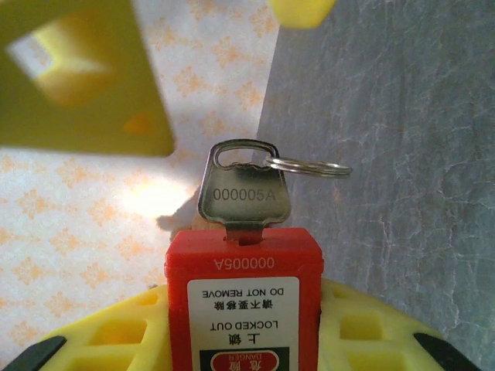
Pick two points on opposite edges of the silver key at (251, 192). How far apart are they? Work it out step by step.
Physical size: about 2.3 cm
Edges: (203, 181), (289, 201)
Size in pixels = sqrt((289 - 203)^2 + (201 - 181)^2) = 88 px
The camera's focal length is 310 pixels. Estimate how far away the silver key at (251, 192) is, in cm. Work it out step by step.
Depth = focal length * physical size / size in pixels = 310 * 2.3 / 88 = 8.1 cm
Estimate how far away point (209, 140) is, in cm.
62.5
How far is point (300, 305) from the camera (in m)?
0.073
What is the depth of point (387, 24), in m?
0.287
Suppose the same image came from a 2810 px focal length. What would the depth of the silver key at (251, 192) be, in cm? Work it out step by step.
Depth = focal length * physical size / size in pixels = 2810 * 2.3 / 88 = 73.4 cm
